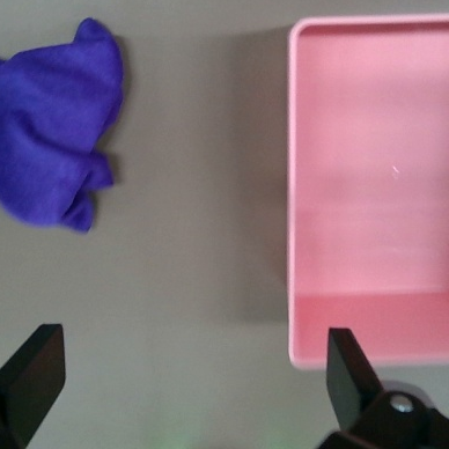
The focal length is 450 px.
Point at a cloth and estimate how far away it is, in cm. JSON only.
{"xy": [30, 116], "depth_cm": 42.4}
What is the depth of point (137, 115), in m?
0.45
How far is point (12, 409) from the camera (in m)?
0.12
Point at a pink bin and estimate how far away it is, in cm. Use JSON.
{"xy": [441, 130], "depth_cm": 44.5}
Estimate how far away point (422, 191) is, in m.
0.47
